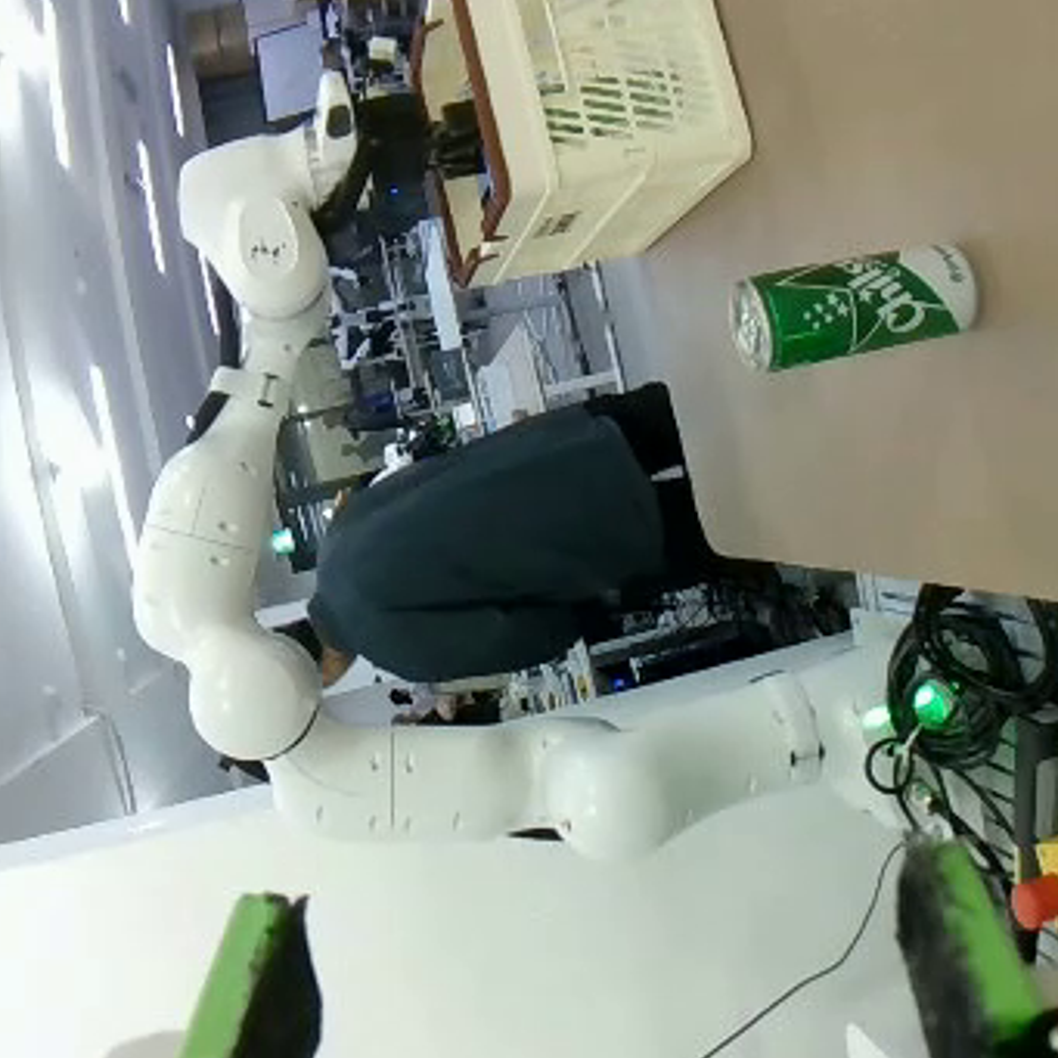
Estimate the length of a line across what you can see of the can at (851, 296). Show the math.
Physical size ≈ 5.3 cm
Opposite edges: (845, 258), (862, 353)
Size in pixels = √((862 − 845)² + (353 − 258)²) = 97 px
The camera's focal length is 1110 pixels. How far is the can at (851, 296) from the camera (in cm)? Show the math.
Depth = focal length × physical size ÷ size in pixels = 1110 × 5.3 ÷ 97 = 60.6 cm
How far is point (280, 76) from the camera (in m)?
5.725
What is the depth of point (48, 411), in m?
4.225
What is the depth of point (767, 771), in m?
1.038
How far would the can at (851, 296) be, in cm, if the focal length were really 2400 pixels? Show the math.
Depth = focal length × physical size ÷ size in pixels = 2400 × 5.3 ÷ 97 = 131.1 cm
